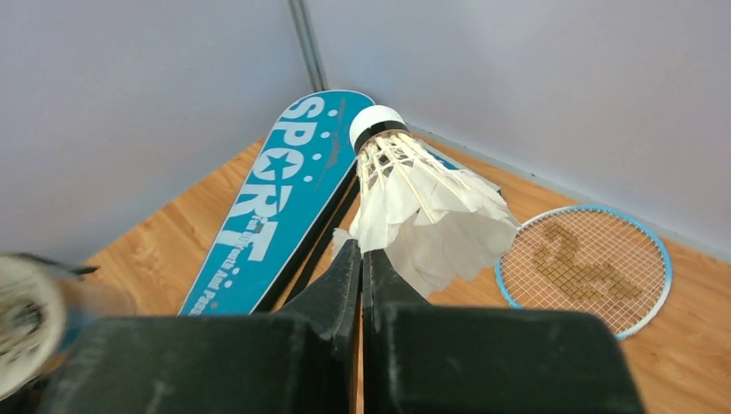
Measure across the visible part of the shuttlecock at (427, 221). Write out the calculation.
Actual span ≈ 6.4 cm
Endpoints: (357, 165), (486, 267)
Apparent span = √((486 − 357)² + (267 − 165)²) = 164 px
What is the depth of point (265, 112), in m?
0.89
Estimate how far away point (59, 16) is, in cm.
55.3
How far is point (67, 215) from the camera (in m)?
0.68
